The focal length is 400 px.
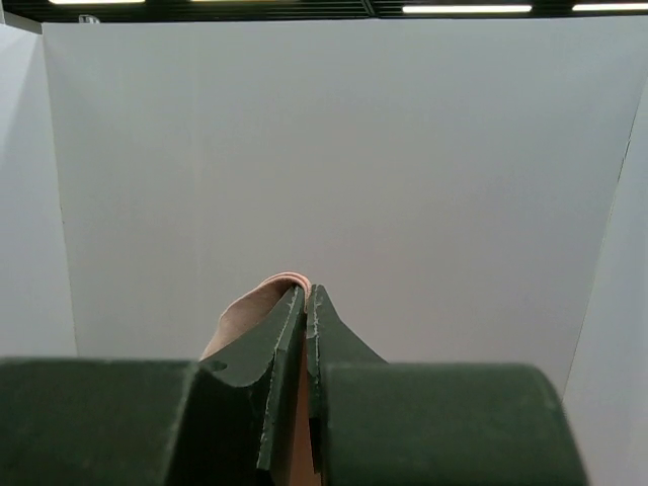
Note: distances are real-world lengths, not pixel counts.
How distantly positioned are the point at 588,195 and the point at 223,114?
70.8 centimetres

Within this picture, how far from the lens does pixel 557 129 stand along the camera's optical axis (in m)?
0.67

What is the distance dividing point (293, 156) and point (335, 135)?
0.321 ft

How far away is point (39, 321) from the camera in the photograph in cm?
98.0

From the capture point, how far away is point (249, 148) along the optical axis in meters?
0.82

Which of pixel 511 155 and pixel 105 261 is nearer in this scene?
pixel 511 155

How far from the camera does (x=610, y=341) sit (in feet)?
2.09

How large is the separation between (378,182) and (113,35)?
633 millimetres

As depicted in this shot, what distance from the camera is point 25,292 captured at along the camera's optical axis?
3.058 ft

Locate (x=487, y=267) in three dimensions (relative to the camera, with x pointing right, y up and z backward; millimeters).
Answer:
(315, -36, -763)

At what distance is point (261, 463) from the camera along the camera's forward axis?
6.1 cm

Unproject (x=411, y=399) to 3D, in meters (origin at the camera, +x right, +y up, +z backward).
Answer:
(0.007, -0.013, -0.033)

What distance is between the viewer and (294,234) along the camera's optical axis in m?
0.85

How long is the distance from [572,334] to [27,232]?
1.20 m

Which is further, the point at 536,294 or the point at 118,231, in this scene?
the point at 118,231

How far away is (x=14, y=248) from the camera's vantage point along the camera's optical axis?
89.4 cm

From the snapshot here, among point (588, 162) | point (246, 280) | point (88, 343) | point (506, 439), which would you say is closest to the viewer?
point (506, 439)

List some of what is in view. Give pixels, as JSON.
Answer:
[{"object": "pink-tan cloth", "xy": [248, 309]}]
